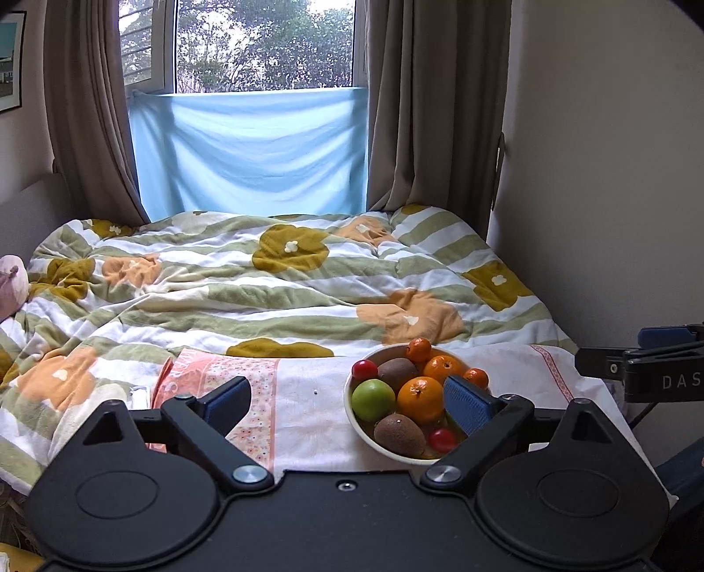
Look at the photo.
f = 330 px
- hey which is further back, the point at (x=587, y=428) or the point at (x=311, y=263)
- the point at (x=311, y=263)
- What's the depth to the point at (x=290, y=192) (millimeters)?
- 1494 millimeters
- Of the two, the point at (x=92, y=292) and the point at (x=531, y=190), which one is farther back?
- the point at (x=531, y=190)
